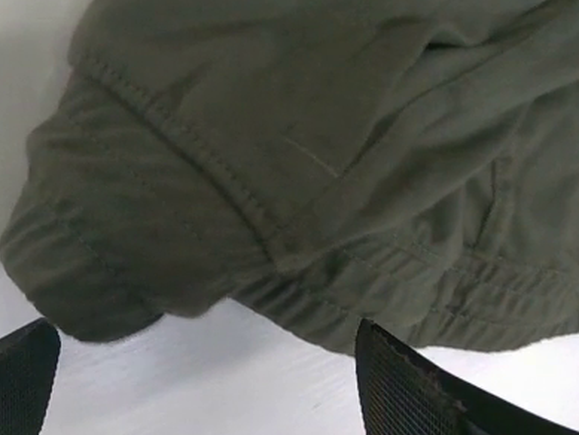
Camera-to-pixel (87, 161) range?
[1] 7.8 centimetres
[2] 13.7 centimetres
2

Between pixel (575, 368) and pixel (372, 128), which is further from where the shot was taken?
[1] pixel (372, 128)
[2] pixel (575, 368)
2

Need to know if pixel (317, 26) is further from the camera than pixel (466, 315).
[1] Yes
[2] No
2

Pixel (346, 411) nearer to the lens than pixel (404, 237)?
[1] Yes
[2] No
2

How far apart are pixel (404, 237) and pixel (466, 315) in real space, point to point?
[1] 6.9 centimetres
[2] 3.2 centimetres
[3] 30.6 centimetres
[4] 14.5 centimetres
1

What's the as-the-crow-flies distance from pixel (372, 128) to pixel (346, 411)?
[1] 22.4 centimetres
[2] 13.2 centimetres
2

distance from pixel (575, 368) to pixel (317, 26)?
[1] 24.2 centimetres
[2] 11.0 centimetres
1

